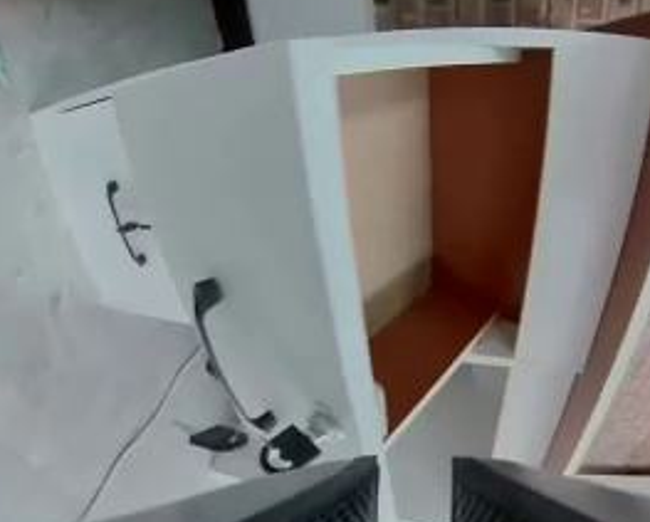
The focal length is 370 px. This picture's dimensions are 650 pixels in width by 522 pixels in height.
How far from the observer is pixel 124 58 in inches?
24.35

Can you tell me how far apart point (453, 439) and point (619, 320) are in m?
0.677

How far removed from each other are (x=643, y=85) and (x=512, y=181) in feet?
0.522

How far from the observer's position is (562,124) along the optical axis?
0.232m

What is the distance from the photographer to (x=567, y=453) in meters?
0.335

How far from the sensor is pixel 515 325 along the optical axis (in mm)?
398

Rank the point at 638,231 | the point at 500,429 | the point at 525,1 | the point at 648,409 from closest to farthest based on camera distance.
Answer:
the point at 638,231 < the point at 500,429 < the point at 525,1 < the point at 648,409

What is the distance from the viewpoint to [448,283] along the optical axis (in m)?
0.454

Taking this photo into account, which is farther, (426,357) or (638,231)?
(426,357)

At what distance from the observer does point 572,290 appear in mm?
291

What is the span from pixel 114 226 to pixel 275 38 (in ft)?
1.813

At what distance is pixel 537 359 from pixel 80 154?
60.2cm

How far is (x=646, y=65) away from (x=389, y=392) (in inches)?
13.78

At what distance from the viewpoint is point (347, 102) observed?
11.88 inches

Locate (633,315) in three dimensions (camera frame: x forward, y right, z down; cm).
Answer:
(21.9, 23.1, 4.1)

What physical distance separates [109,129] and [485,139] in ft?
1.354

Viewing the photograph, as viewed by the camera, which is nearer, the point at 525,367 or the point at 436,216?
the point at 525,367

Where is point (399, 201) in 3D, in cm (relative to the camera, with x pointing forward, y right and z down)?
(38.3, 7.6, -6.3)

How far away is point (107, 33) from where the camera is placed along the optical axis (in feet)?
1.876

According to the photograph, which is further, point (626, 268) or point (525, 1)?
point (525, 1)

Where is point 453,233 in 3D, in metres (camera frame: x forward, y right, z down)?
(0.418, 0.149, -0.033)

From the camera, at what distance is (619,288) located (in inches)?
9.92

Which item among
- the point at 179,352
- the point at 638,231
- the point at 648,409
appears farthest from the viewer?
the point at 648,409
